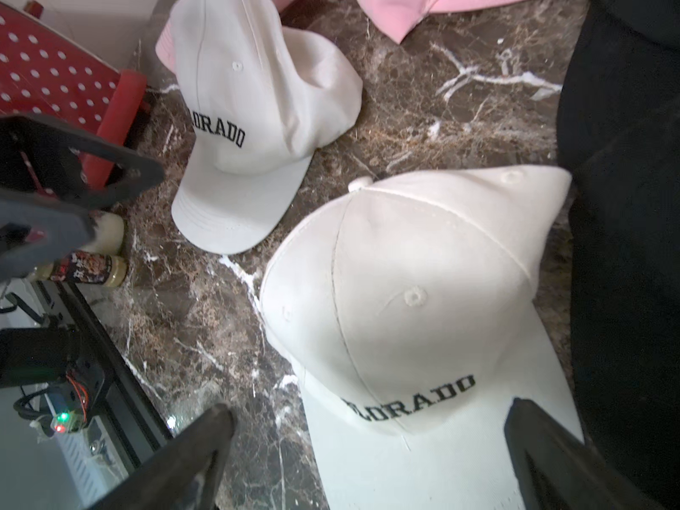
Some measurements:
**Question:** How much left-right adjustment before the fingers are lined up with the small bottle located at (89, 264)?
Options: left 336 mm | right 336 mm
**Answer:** left 336 mm

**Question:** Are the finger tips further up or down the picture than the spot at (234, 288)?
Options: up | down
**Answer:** down

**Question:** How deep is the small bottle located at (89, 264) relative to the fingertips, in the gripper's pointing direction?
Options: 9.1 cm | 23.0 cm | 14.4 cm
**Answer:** 23.0 cm

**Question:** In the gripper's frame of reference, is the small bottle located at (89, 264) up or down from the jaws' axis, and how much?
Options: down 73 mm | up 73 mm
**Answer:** down 73 mm

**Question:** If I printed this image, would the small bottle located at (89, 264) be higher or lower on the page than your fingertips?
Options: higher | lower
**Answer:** higher

